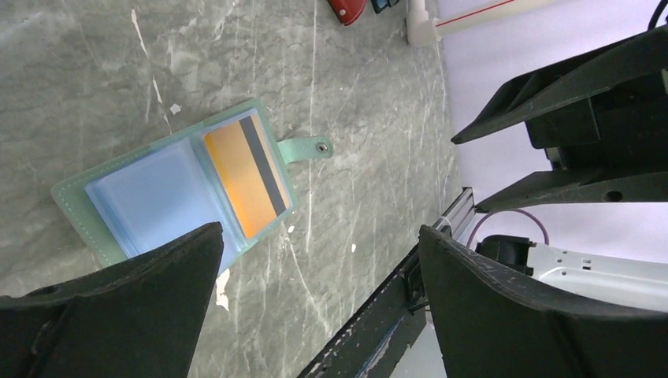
### Say which is more distant from the camera: the surface at (465,194) or the surface at (533,90). Format: JSON
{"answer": "surface at (465,194)"}

### What distance separates the surface at (568,72) from the camera in mm? Format: JSON
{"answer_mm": 221}

### Okay, how far behind the surface at (230,72) does the surface at (655,218) sit in mm? Format: JSON
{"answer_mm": 332}

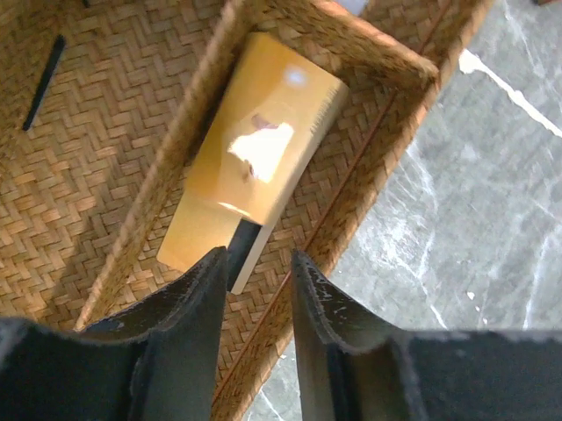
### Say which is more distant from the camera: the surface at (205,267) or the surface at (278,32). Format: JSON
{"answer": "surface at (278,32)"}

### What distance separates the surface at (284,317) from the camera in mm? Format: JSON
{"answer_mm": 185}

### Okay, how far behind the surface at (188,338) does the surface at (277,269) sit in mm? Format: JSON
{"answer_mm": 137}

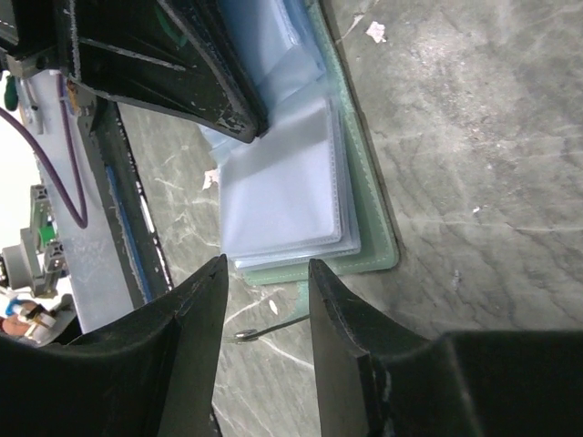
### Say which is more distant from the camera: the surface at (128,80) or the surface at (483,170). Format: JSON
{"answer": "surface at (128,80)"}

### What distance separates the surface at (423,241) from the camera in mm? Format: JSON
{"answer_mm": 135}

### Okay, how far behind the surface at (342,346) does the surface at (297,157) sit in mm? Format: JSON
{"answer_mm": 95}

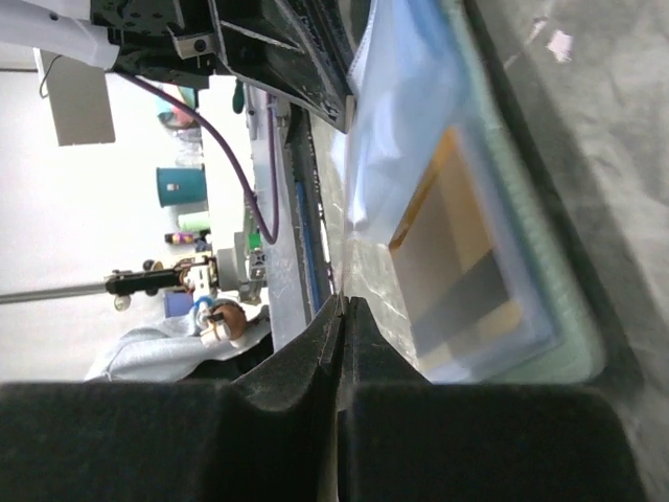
### Say which is more distant from the camera: the surface at (348,54) or the surface at (20,327). Format: JSON
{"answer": "surface at (20,327)"}

### What distance separates the surface at (201,241) from the camera in mm? Format: JSON
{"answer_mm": 2825}

### Okay, how far behind the surface at (466,307) does the surface at (109,29) sit in mm? Format: JSON
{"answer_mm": 219}

